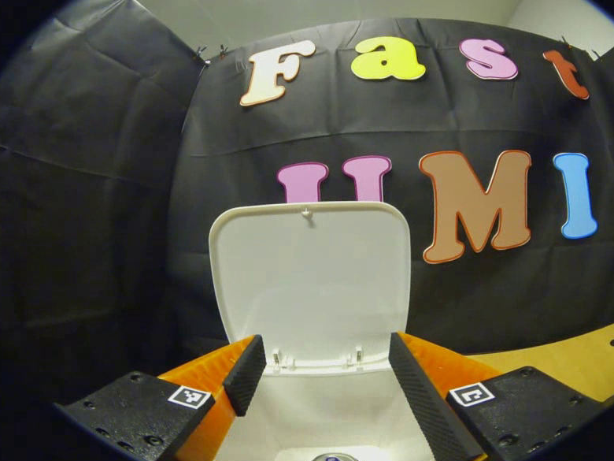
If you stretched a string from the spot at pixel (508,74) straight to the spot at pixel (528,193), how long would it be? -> about 16.5 in
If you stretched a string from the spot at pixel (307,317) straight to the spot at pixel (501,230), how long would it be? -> about 22.1 in
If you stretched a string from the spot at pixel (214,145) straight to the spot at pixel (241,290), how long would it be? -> about 27.4 in
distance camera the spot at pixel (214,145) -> about 29.7 in
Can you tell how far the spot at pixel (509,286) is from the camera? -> about 19.4 in
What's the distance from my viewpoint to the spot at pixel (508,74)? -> about 15.8 in
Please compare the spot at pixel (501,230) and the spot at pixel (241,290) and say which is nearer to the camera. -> the spot at pixel (241,290)
